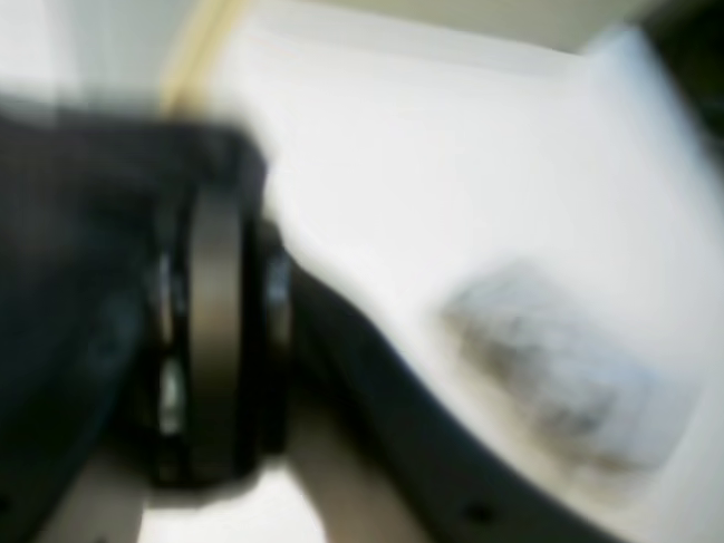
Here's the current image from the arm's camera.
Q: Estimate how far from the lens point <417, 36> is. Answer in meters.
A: Point <417, 36> sits about 0.780 m away.
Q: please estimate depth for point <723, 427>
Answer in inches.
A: Roughly 31.3 in from the viewpoint.
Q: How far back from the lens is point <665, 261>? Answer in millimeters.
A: 873 mm.
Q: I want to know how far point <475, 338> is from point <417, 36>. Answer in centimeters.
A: My estimate is 38.2 cm.
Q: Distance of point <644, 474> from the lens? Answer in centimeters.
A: Around 69.3 cm.
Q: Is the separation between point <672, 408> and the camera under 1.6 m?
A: yep
